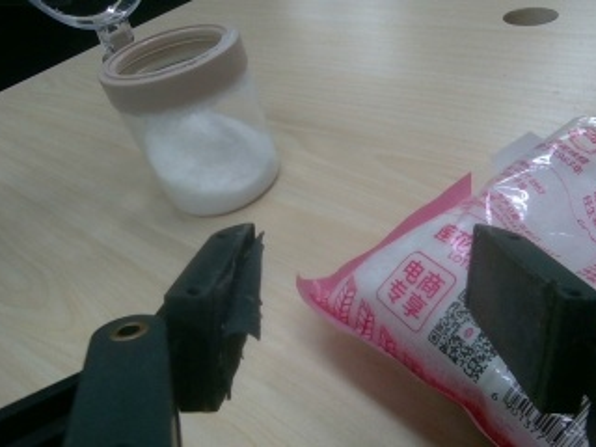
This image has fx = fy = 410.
What is the depth value of pixel (168, 41)? Answer in m.
=> 0.246 meters
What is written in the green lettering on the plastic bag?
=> The lettering on the bag is pink or red, not green, and part of it reads 电商专享.
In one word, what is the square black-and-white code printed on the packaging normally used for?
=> Scanning
Estimate the camera's range to the open jar seen at (192, 120). Answer in m.
=> 0.213 meters
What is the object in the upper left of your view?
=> It is a clear jar with its lid open, partly filled with something white.
How long would a straight line from the open jar seen at (192, 120) to pixel (446, 418) be? Answer in m.
=> 0.179 meters
I'd like to know the distance between pixel (38, 168) and pixel (462, 127). Answer in m.
=> 0.349 meters
